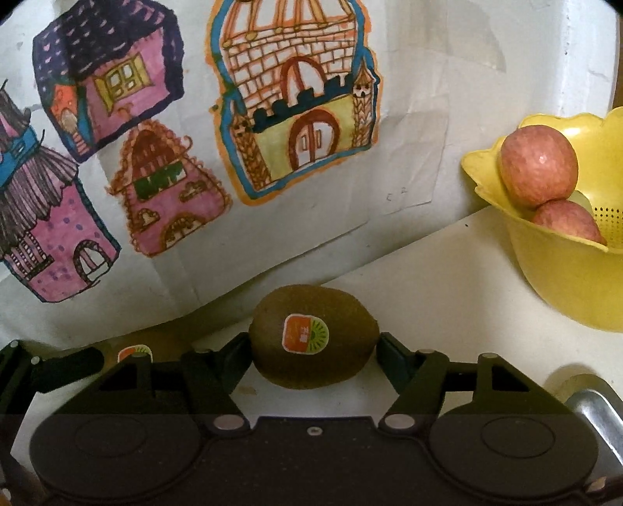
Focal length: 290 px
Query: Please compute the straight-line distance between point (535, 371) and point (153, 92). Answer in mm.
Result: around 240 millimeters
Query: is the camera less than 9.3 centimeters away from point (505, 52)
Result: no
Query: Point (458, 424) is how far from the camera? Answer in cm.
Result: around 4.9 centimeters
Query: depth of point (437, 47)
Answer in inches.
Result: around 4.7 inches
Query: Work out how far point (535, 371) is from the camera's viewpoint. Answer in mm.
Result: around 132 millimeters
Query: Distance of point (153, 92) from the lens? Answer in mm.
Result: around 83 millimeters
